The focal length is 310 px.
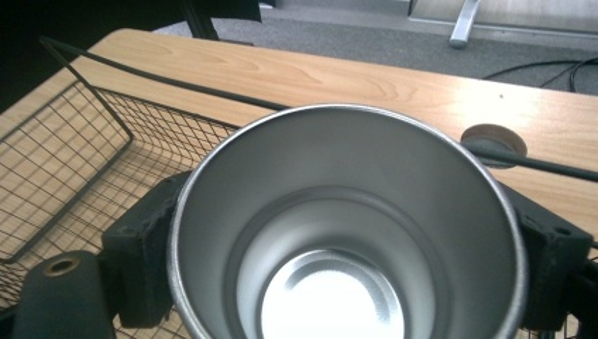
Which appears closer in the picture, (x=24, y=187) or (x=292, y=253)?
(x=292, y=253)

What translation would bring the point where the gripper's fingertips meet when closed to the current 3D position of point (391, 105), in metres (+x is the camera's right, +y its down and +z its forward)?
(0.083, -0.070, 0.191)

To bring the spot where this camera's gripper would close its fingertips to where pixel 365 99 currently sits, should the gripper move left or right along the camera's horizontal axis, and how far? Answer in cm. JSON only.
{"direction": "right", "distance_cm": 6.0}

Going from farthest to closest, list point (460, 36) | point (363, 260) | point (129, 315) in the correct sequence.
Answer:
point (460, 36), point (363, 260), point (129, 315)

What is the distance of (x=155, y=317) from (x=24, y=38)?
121.6cm

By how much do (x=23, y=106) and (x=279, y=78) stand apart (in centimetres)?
34.2

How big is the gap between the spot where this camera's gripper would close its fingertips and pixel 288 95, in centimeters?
23.9

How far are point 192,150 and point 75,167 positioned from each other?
0.124 metres

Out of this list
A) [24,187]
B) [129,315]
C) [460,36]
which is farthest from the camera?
[460,36]

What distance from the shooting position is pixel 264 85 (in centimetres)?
35.0

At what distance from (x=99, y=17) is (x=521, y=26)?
5.667 ft

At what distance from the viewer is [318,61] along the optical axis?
0.365m

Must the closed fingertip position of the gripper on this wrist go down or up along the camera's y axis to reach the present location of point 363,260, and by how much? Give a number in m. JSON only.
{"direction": "down", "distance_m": 0.026}

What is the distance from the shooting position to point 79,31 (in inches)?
40.43

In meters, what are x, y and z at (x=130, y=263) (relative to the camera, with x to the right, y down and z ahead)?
(-0.035, 0.020, 0.063)

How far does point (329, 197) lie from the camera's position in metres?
0.104

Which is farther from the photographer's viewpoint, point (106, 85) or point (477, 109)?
point (106, 85)

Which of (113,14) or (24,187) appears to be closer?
(24,187)

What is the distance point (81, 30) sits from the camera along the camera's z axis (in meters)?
1.028

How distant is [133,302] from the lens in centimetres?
6.6

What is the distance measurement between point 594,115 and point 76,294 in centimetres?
37.0

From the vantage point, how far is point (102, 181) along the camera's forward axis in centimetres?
29.4

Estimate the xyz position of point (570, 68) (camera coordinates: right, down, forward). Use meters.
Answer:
(1.086, -0.401, 1.216)

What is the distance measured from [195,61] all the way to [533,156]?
38.4cm

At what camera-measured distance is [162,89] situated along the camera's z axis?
1.222ft

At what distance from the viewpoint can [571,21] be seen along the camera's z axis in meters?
1.330

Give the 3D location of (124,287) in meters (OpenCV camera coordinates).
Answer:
(-0.037, 0.025, 0.065)
